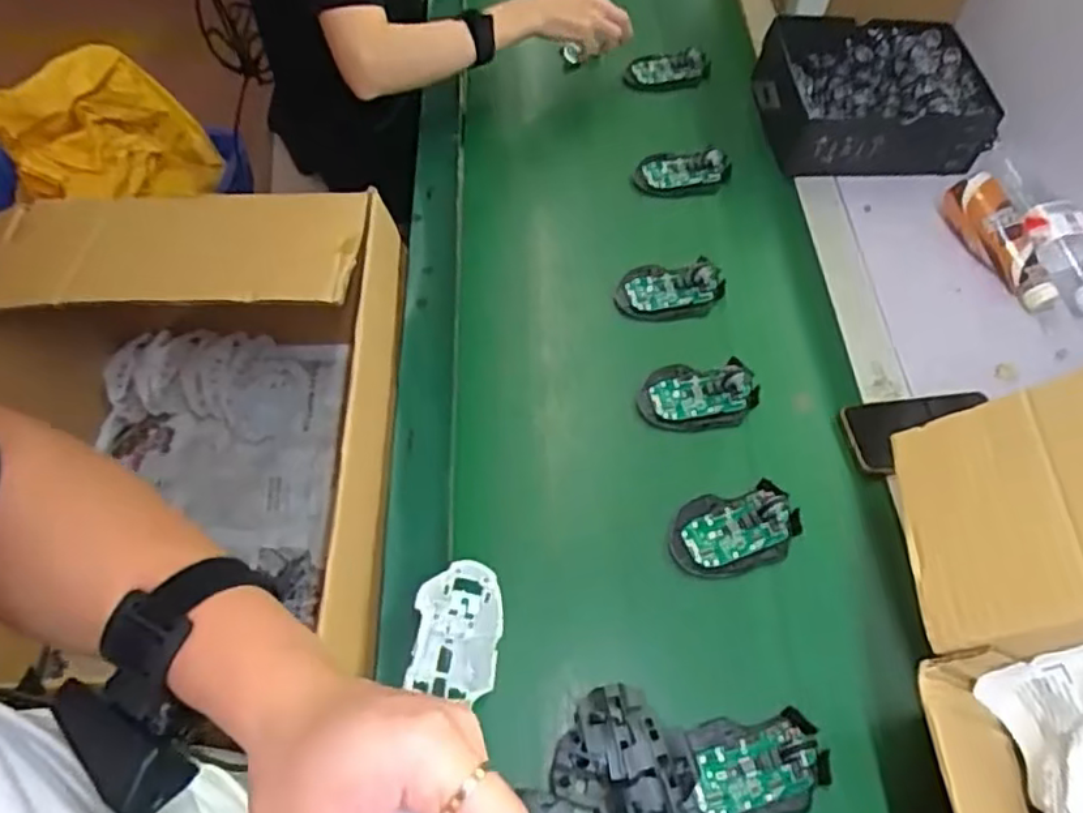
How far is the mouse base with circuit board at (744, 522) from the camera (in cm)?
68.3
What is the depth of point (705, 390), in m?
0.751
